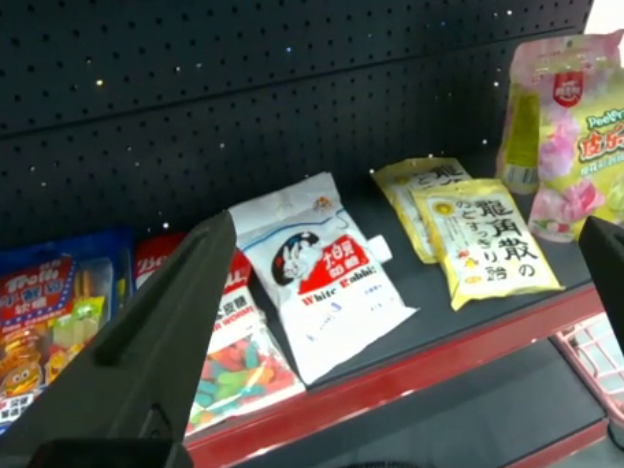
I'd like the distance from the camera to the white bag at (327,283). 0.482 m
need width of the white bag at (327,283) 0.124 m
